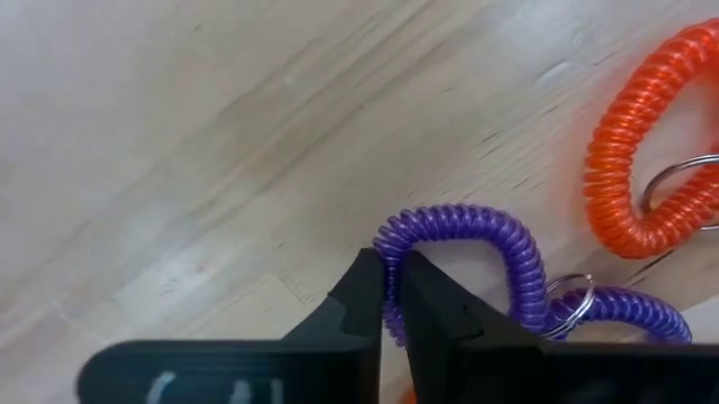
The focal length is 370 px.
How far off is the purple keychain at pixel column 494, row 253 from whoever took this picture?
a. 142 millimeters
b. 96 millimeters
b. 96 millimeters
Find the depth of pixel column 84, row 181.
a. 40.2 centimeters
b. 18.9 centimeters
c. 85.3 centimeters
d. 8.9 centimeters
d. 8.9 centimeters
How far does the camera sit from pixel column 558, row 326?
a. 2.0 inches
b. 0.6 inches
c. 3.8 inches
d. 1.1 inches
c. 3.8 inches
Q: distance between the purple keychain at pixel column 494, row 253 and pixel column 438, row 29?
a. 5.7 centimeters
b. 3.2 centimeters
a. 5.7 centimeters
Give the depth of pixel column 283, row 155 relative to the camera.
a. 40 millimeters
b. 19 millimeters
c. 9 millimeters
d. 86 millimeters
d. 86 millimeters
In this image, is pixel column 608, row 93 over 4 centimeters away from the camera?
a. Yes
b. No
a. Yes
